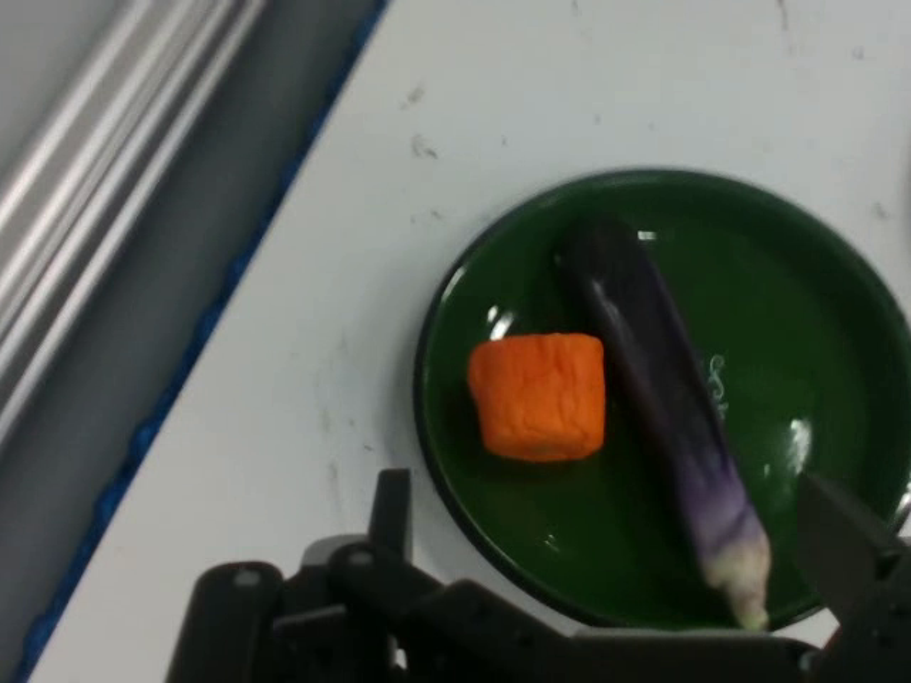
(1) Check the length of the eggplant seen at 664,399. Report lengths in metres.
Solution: about 0.192 m
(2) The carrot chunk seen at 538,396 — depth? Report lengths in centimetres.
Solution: about 37.4 cm
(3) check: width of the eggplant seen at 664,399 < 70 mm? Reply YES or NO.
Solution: YES
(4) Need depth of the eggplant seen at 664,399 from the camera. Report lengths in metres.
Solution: about 0.377 m
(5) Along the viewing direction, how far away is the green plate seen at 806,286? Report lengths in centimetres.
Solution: about 41.6 cm
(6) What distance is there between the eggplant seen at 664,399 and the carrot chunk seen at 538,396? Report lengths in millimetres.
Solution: about 55 mm
